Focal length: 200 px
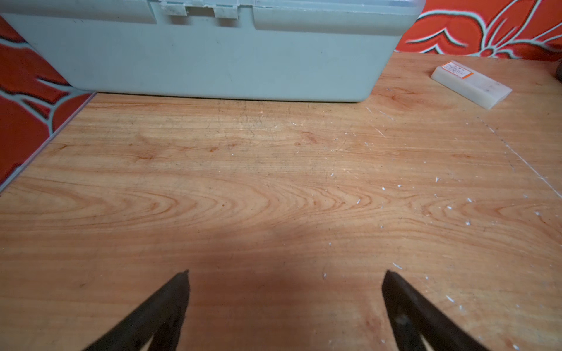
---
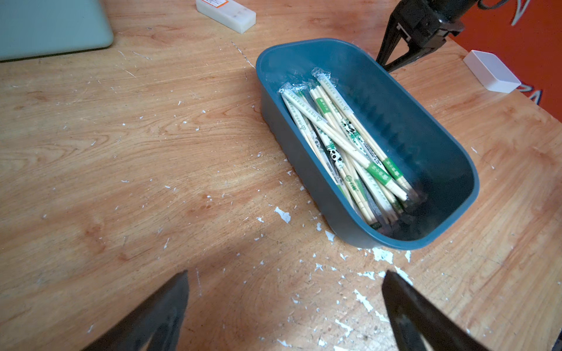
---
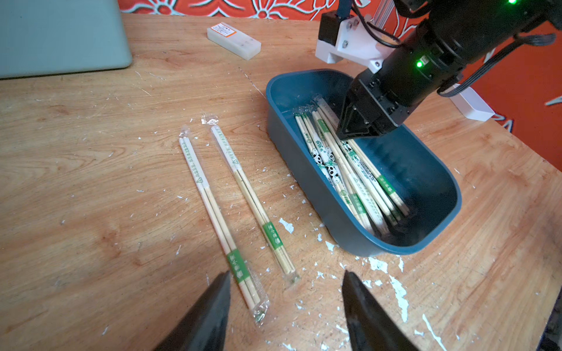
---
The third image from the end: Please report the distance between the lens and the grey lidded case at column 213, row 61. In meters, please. The estimated depth of the grey lidded case at column 213, row 61 from the camera is 0.214 metres.
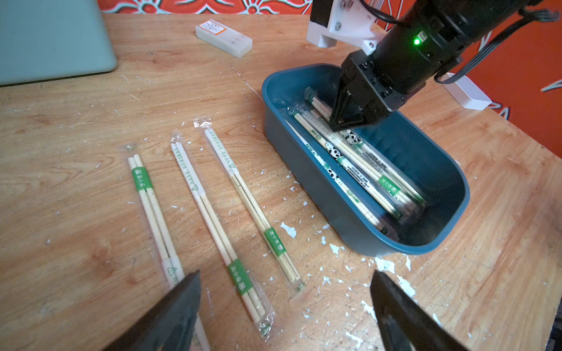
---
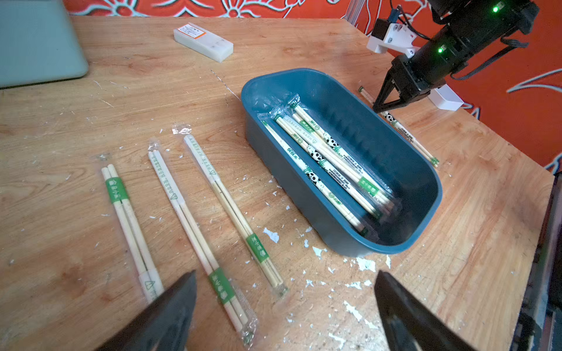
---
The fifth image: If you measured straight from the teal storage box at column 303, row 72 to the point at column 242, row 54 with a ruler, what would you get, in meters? The Euclidean distance from the teal storage box at column 303, row 72 to the point at column 242, row 54 measures 0.176 metres.
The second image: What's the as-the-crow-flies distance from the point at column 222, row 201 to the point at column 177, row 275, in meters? The vector from the point at column 222, row 201 to the point at column 177, row 275 has a length of 0.114 metres.
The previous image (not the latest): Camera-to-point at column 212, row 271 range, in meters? The scene depth at the point at column 212, row 271 is 0.177 metres.
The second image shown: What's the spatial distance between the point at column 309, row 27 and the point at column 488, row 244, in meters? From the point at column 309, row 27 to the point at column 488, row 244 it is 0.444 metres.
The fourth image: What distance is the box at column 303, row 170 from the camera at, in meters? The depth of the box at column 303, row 170 is 0.223 metres.
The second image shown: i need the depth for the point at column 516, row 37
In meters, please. Seen from the camera, the point at column 516, row 37 lies at a depth of 0.475 metres.
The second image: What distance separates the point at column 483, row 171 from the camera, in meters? Looking through the camera, the point at column 483, row 171 is about 0.300 metres away.
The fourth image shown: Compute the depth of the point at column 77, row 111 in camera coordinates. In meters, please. The point at column 77, row 111 is at a depth of 0.234 metres.
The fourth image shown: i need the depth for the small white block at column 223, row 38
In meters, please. The distance from the camera to the small white block at column 223, row 38 comes out to 0.363 metres.
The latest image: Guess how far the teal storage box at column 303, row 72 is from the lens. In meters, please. Relative to the camera, the teal storage box at column 303, row 72 sits at a depth of 0.300 metres.
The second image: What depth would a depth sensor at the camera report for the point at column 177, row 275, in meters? In camera coordinates, the point at column 177, row 275 has a depth of 0.089 metres.
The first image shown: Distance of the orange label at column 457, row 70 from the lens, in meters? Measured from the camera, the orange label at column 457, row 70 is 0.319 metres away.
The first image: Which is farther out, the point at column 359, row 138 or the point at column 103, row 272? Out of the point at column 359, row 138 and the point at column 103, row 272, the one further from the camera is the point at column 359, row 138.
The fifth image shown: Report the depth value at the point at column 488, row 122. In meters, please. The scene depth at the point at column 488, row 122 is 0.550 metres.
